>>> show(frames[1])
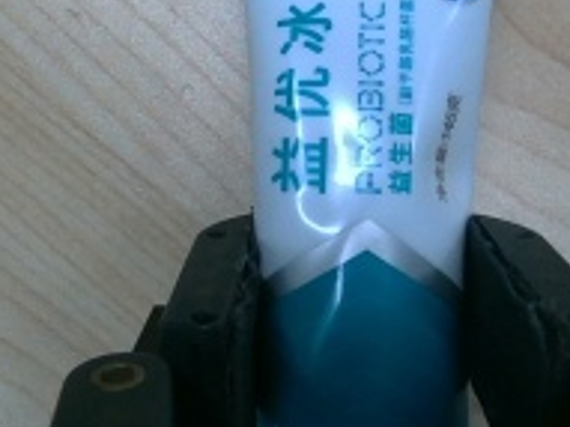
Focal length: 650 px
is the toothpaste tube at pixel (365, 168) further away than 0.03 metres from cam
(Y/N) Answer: Y.
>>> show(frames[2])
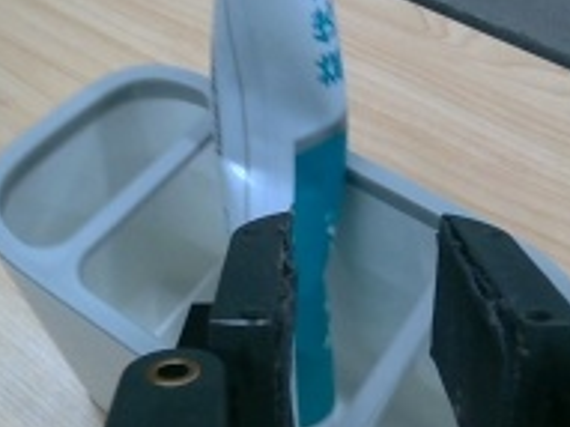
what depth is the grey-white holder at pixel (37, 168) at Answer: From where the picture was taken, the grey-white holder at pixel (37, 168) is about 0.182 metres away.
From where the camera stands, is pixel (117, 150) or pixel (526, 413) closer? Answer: Weighing pixel (117, 150) against pixel (526, 413) for camera distance, the nearer is pixel (526, 413).
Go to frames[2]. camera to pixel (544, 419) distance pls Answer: The camera's distance to pixel (544, 419) comes out to 0.073 metres.
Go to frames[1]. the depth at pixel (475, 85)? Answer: Relative to the camera, pixel (475, 85) sits at a depth of 0.084 metres.
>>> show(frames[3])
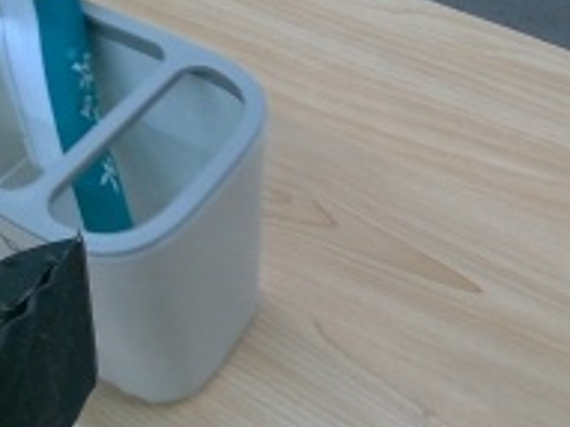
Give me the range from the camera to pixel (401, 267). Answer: The range from the camera to pixel (401, 267) is 0.289 metres.
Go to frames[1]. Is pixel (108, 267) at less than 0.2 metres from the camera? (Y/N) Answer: Y.
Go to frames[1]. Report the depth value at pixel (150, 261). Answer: Along the camera's viewing axis, pixel (150, 261) is 0.113 metres out.
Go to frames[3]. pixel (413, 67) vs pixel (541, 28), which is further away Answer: Between pixel (413, 67) and pixel (541, 28), the greater distance from the camera belongs to pixel (541, 28).
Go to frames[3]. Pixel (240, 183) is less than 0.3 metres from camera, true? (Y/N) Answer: Y.
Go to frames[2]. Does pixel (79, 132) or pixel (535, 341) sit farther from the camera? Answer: Looking at pixel (79, 132) and pixel (535, 341), the one further back is pixel (79, 132).
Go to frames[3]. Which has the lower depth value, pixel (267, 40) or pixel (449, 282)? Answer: Checking pixel (267, 40) against pixel (449, 282), the one with less depth is pixel (449, 282).
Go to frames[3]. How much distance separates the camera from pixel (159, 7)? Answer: Seen from the camera, pixel (159, 7) lies at a depth of 0.403 metres.
